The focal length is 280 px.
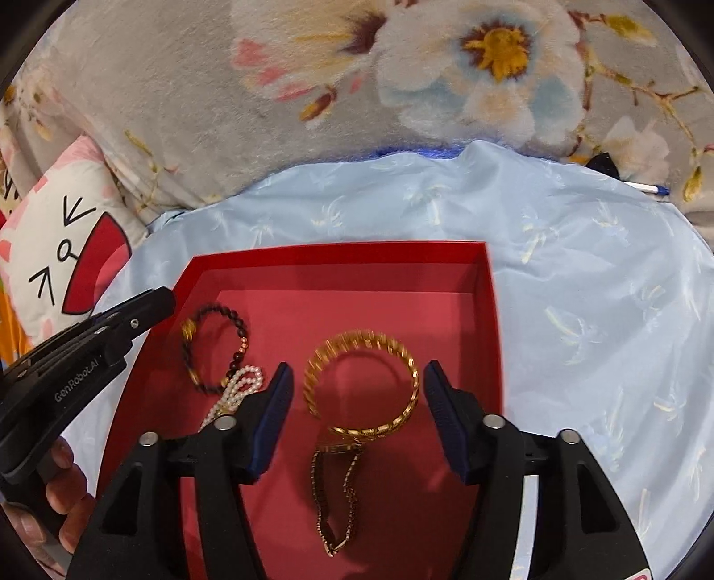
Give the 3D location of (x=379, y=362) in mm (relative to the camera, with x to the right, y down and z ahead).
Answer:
(14, 40, 176)

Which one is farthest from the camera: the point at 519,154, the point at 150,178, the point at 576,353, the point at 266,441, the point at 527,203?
the point at 150,178

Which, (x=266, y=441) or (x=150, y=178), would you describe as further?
(x=150, y=178)

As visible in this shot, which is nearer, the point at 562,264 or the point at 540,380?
the point at 540,380

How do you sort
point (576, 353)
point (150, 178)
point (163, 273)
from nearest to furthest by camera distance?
point (576, 353), point (163, 273), point (150, 178)

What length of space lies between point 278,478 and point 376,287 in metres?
0.15

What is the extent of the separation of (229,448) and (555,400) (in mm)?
170

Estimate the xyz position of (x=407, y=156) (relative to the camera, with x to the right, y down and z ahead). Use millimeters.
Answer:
(54, -157, 270)

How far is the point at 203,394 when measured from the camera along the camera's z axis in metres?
0.19

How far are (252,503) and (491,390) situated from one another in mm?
158

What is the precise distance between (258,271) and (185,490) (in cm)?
19.0

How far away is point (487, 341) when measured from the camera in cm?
14.1

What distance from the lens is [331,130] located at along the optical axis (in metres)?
0.28

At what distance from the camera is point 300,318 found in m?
0.21

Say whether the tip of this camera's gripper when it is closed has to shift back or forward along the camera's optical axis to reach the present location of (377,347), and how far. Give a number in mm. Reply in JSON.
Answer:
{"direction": "forward", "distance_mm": 51}

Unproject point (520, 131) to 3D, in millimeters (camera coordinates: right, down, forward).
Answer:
(178, -185, 223)

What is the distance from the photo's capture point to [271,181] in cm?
33.3

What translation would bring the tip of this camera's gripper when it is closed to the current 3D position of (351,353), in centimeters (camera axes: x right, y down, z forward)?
(-0.6, 0.0, 5.5)

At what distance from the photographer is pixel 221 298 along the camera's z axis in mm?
245

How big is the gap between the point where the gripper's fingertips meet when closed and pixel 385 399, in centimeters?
4.2

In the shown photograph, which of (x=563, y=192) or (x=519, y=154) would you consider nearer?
(x=563, y=192)

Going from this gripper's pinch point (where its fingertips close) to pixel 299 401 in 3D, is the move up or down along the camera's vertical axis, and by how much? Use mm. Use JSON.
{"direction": "down", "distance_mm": 30}

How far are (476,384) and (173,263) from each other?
1.153 feet

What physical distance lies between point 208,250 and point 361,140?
22.1 cm

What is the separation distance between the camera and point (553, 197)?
7.68 inches

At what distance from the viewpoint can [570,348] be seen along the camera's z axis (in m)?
0.14

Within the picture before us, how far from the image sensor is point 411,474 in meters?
0.13
